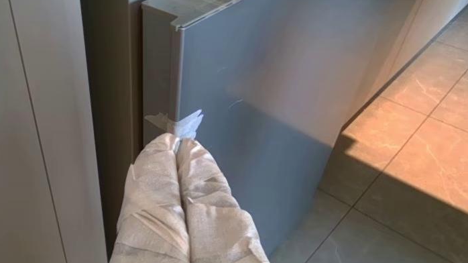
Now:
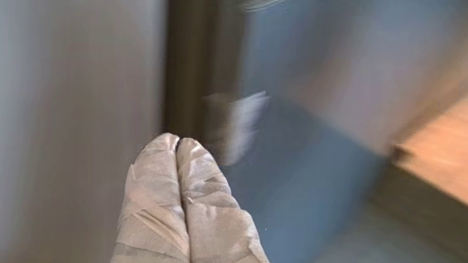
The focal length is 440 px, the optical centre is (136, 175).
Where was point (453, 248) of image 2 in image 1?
[402, 229]
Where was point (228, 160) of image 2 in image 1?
hidden
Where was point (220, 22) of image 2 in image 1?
[149, 39]
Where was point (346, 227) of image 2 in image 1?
[301, 219]
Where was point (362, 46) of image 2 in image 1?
[297, 48]
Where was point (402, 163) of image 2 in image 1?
[347, 150]
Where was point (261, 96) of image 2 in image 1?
[201, 110]
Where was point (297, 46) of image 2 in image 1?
[232, 56]
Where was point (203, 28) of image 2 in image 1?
[133, 46]
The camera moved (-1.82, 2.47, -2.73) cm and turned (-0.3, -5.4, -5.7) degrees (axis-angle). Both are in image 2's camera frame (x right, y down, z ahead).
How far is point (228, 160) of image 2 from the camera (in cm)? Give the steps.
Same point in image 1: hidden, so can't triangulate
Depth by eye ~ 49.5 cm
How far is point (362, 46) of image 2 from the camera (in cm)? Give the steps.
Same point in image 1: (297, 48)
Lens distortion: small
With the camera's turn undone = (297, 48) rotated by (0.3, 5.4, 5.7) degrees = (359, 60)
Shift in y = 60 - 46 = 14 px
Pixels from centre = 60 - 175 = -115 px
Depth = (focal length * move down - pixels from centre * move ahead) / shift = (440 * 2.47 - (-115) * (-2.73)) / 14 = (1086.8 - 313.95) / 14 = 772.85 / 14 = 55.2 cm
